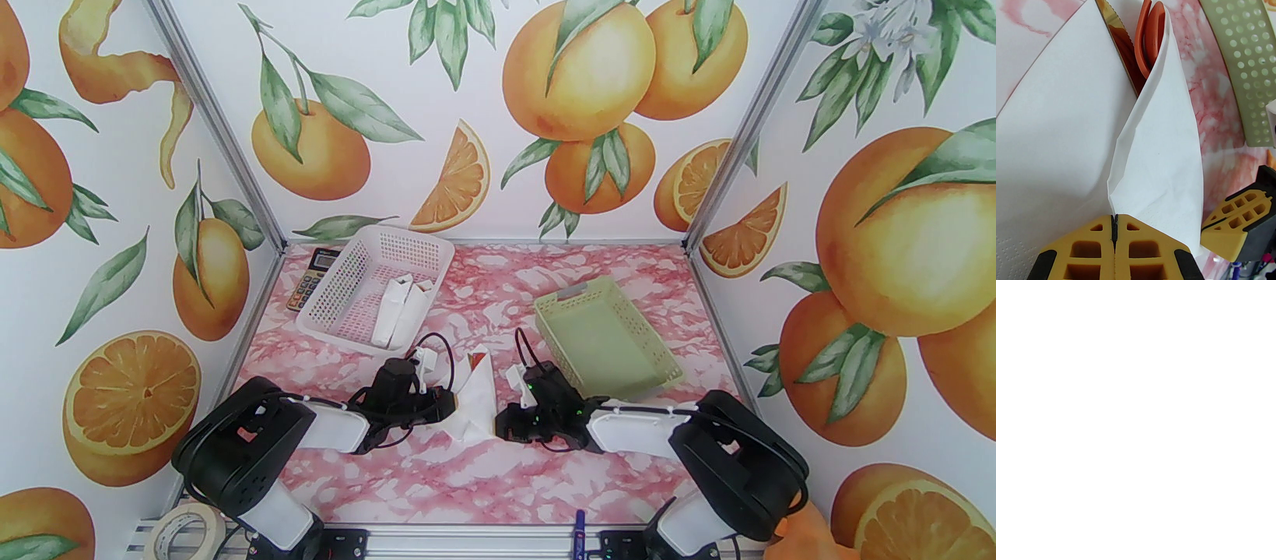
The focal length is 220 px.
Side of the paper napkin at (x=1042, y=144) with respect to the end effector: left or right? Answer: left
What left-right shift would put the TCP in line with the utensils at (x=1149, y=36), in m? Digits only. Count left as positive. Answer: -0.027
How much more must the gripper move forward for its fingers to be level with the utensils at (x=1149, y=36), in m? Digits only. Answer: 0.056
How far forward of the tool tip is the paper napkin at (x=1042, y=144), along the tool axis, in m? Digits only. Answer: 0.007
